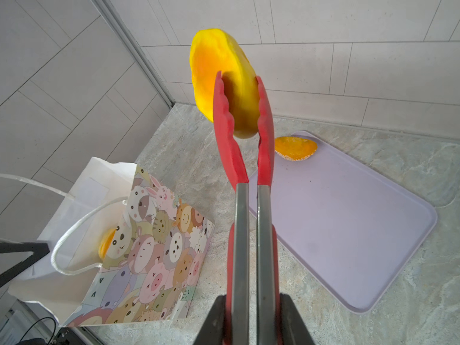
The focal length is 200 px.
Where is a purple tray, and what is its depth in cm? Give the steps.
Pixel: (348, 235)
Edge pixels: (300, 262), (371, 169)
Size in the image = √((371 - 300)² + (262 - 169)²) = 117 px
Physical size ≈ 26.9 cm
Depth = focal length × physical size / size in the image = 200 × 26.9 / 117 = 46.0 cm
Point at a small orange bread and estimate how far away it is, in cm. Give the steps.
Pixel: (296, 148)
Edge pixels: (296, 137), (296, 160)
Size in the image = 160 - 137 = 23 px
Physical size ≈ 5.7 cm
Depth = focal length × physical size / size in the image = 200 × 5.7 / 23 = 49.6 cm
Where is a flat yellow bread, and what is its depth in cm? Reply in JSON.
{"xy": [221, 62], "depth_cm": 13.2}
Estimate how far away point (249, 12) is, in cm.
45.7
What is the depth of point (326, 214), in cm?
46.6
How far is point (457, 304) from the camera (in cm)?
34.8
